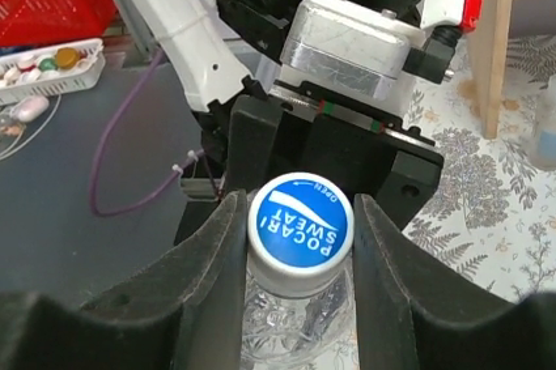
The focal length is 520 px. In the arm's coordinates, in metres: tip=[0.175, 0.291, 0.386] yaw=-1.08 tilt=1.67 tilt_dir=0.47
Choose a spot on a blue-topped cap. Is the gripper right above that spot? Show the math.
Blue-topped cap: at (301, 213)
Where the gripper would land: (304, 203)
Offset right in the image ~ 0.001 m
Offset up in the image ~ -0.011 m
Image right, in the arm's axes = (cos(yaw), sin(yaw)) = (cos(-1.08), sin(-1.08)) = (0.471, -0.882)
Image up, in the arm's axes = (-sin(yaw), cos(yaw)) = (0.882, 0.471)
Move = offset right * image right + offset up * image up = 0.001 * (0.471, -0.882) + (-0.011) * (0.882, 0.471) = (-0.009, -0.006) m
Target = tip + move = (0.175, 0.291) + (-0.009, -0.006) = (0.166, 0.285) m
Distance to move = sqrt((-0.009)**2 + (-0.006)**2) = 0.011 m
Lined up (within 0.02 m)? 0.011 < 0.02, so yes
